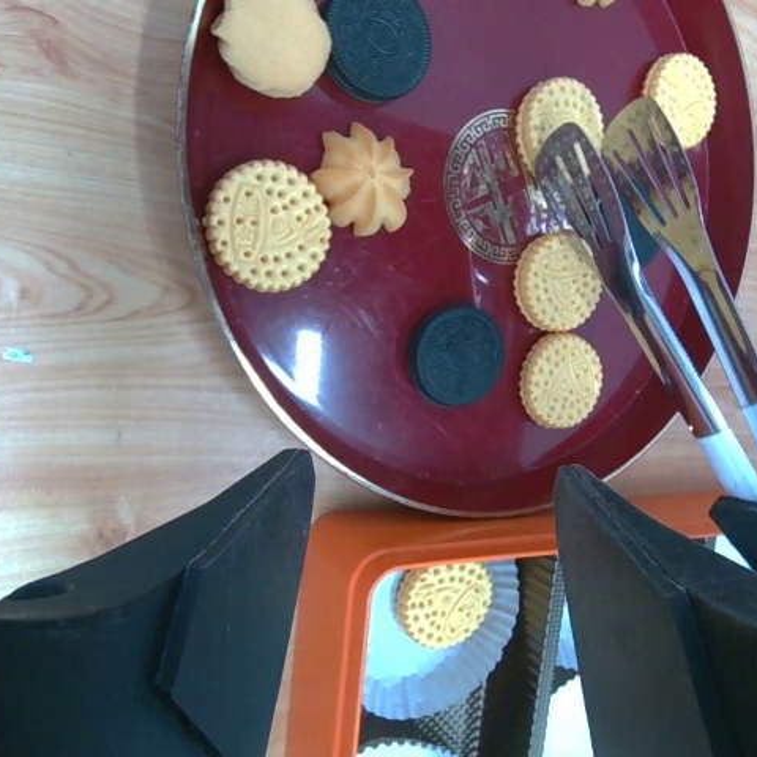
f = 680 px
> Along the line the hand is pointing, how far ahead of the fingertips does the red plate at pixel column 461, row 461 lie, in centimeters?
around 10.1 cm
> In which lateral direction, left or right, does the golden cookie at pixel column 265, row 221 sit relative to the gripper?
left
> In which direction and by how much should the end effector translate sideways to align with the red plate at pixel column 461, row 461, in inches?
right: 0.5 in
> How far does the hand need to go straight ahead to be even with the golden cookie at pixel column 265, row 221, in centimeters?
around 12.8 cm
